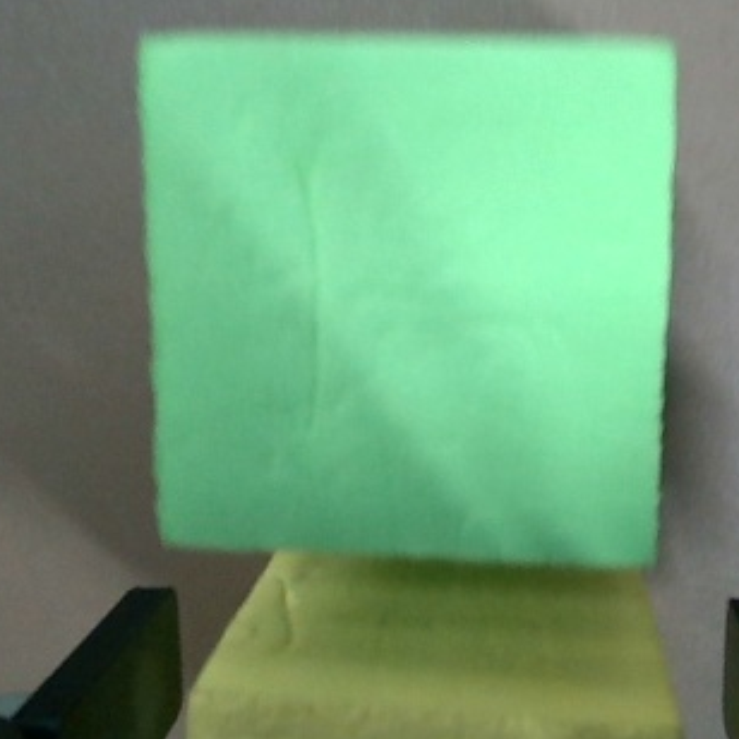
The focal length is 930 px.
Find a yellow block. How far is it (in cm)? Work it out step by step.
Pixel: (433, 728)
Edge pixels: (188, 706), (675, 706)
Size in pixels = 675 − 188 = 487 px
True size ≈ 5.7 cm
Depth = focal length × true size / size in pixels = 930 × 5.7 / 487 = 10.9 cm
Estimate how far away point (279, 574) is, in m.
0.132
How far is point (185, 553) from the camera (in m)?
0.173
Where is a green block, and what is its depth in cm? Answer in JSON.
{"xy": [409, 298], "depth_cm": 10.3}
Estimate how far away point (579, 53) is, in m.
0.099
